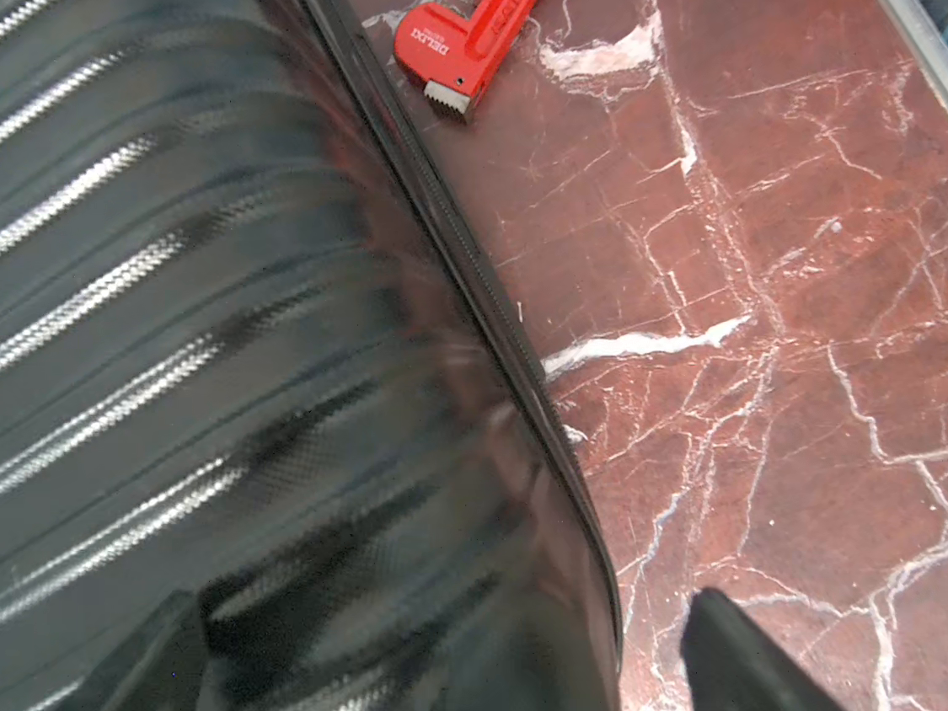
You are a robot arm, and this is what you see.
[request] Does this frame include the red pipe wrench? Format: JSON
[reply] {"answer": true}
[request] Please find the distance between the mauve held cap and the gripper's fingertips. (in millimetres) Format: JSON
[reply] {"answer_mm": null}
